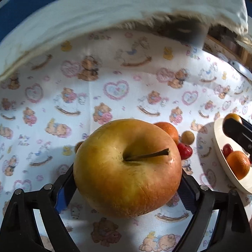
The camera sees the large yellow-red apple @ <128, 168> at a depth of 0.07 m.
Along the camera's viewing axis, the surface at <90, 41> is 0.11 m out.
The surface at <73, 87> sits 0.15 m from the camera.
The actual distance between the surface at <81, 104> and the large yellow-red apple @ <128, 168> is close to 0.13 m.
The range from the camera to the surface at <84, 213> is 0.09 m.
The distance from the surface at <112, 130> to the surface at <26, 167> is 0.15 m.
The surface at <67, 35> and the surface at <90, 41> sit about 0.03 m from each other.
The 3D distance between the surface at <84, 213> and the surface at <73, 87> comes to 0.16 m.
